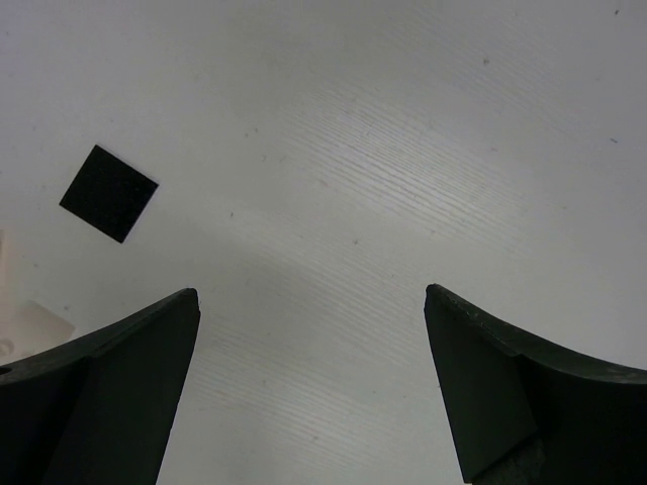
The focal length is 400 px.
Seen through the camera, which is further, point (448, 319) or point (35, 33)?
point (35, 33)

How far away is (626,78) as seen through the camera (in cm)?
28.0

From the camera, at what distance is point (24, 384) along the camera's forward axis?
65mm

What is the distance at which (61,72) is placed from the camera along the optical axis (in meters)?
0.26

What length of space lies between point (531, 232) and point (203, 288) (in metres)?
0.24

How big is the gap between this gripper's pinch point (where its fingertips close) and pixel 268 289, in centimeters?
13.4

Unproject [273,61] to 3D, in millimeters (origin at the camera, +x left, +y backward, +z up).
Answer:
(34, -263, 122)

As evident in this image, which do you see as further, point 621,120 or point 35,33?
point 621,120

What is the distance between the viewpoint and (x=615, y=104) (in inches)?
11.07

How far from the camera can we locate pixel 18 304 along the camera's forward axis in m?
0.27

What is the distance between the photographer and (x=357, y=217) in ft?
0.91

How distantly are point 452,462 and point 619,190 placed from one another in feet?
0.78

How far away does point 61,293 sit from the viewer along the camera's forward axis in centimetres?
27.0

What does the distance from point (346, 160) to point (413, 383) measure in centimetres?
16.8

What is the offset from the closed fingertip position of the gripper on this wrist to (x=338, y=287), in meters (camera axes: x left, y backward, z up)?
(-0.014, -0.132, -0.010)

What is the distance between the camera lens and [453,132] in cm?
27.5

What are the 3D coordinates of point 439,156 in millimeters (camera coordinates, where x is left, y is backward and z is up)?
(-79, -276, 62)

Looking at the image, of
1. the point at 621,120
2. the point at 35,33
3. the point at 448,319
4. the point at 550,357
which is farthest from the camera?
the point at 621,120

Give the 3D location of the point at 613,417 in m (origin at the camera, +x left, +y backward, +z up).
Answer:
(-0.038, -0.052, -0.023)

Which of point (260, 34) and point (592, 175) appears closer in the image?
point (260, 34)

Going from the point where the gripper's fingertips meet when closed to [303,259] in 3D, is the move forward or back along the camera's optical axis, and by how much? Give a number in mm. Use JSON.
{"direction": "forward", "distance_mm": 128}

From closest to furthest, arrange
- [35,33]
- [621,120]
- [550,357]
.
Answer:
[550,357], [35,33], [621,120]

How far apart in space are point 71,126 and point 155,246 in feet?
0.31

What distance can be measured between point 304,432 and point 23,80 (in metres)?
0.30

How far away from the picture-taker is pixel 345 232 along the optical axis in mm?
277

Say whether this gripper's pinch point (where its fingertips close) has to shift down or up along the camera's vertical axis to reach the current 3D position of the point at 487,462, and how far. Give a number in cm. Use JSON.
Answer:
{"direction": "down", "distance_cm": 3.2}

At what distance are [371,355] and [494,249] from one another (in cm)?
11.7
